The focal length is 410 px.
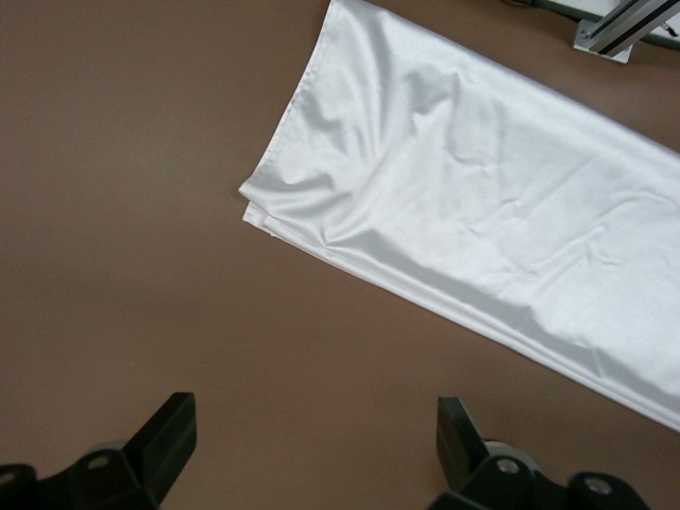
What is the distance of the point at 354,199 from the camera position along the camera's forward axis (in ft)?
1.880

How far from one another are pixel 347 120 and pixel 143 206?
311mm

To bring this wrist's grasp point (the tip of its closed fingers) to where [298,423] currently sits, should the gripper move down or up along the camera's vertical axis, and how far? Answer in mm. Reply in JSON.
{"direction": "down", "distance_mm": 171}

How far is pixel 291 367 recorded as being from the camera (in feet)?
1.911

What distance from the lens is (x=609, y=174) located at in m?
0.576

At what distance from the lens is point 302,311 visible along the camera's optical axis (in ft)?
1.906

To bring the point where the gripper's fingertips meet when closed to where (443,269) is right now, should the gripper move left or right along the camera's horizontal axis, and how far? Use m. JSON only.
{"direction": "right", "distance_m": 0.150}

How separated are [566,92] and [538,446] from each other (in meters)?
0.507

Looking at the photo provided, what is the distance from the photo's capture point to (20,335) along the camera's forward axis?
579mm

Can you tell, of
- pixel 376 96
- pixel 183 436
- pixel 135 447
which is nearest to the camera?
pixel 135 447

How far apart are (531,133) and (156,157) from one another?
52.8cm

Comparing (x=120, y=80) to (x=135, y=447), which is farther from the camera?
(x=120, y=80)

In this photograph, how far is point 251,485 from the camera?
1.922 ft

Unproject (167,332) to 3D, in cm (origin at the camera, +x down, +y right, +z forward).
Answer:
(10.2, -24.9, 58.0)

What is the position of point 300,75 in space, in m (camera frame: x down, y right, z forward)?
(-0.257, -0.061, 0.575)

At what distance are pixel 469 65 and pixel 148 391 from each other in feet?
2.116

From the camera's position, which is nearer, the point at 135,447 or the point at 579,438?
the point at 135,447

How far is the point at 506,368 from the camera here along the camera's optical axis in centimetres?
58.4

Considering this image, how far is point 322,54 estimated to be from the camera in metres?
0.571

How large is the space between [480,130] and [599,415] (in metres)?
0.443

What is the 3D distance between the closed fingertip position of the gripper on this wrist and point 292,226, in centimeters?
42.5

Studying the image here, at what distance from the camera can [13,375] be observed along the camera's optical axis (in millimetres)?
580

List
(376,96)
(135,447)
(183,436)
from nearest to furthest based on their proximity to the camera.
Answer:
(135,447)
(183,436)
(376,96)

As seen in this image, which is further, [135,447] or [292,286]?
[292,286]

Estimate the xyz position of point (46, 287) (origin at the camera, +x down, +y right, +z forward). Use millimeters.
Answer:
(39, -421, 578)

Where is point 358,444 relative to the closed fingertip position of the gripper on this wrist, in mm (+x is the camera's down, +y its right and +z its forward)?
(202, 32, 421)

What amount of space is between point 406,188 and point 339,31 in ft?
0.772
